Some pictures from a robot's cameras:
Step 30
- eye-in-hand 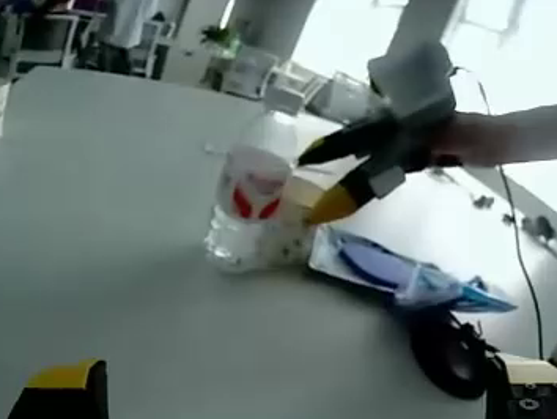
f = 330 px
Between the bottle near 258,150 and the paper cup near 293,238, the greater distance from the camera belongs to the paper cup.
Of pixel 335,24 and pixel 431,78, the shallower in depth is pixel 431,78.
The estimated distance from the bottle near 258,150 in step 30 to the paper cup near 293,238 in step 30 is 10.8 centimeters.
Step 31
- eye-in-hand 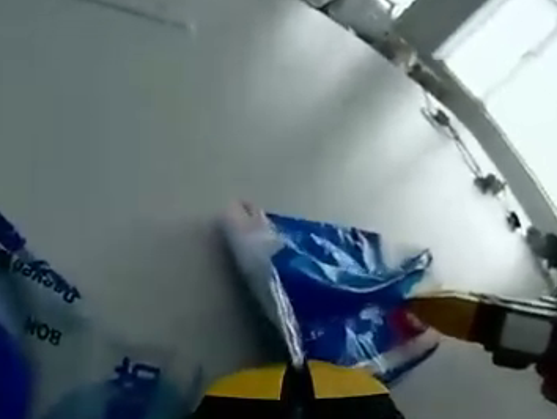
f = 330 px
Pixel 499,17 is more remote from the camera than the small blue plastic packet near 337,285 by 168.2 centimeters.
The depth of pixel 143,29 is 25.3 centimeters.
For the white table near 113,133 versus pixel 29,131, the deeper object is the white table near 113,133.
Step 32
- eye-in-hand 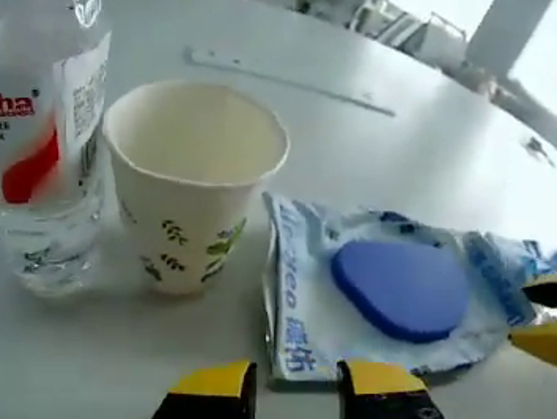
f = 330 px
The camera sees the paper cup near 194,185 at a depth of 9.6 centimeters.
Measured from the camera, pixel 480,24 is 240.4 centimeters away.
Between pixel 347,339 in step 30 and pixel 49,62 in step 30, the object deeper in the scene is pixel 49,62 in step 30.
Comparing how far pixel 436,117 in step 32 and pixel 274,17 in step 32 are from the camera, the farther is pixel 274,17 in step 32.
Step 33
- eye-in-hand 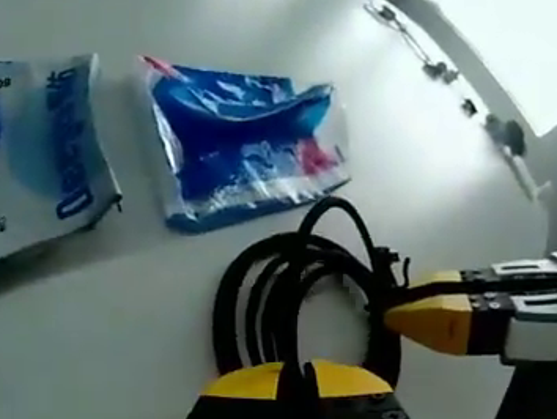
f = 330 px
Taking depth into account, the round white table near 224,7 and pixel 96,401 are 34.3 centimeters apart.
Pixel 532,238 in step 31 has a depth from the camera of 86.1 centimeters.
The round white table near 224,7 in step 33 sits 29.6 centimeters from the camera.
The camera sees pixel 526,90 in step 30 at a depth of 197.2 centimeters.
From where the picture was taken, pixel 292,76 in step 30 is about 342.9 centimeters away.
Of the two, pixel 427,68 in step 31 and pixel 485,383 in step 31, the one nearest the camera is pixel 485,383 in step 31.
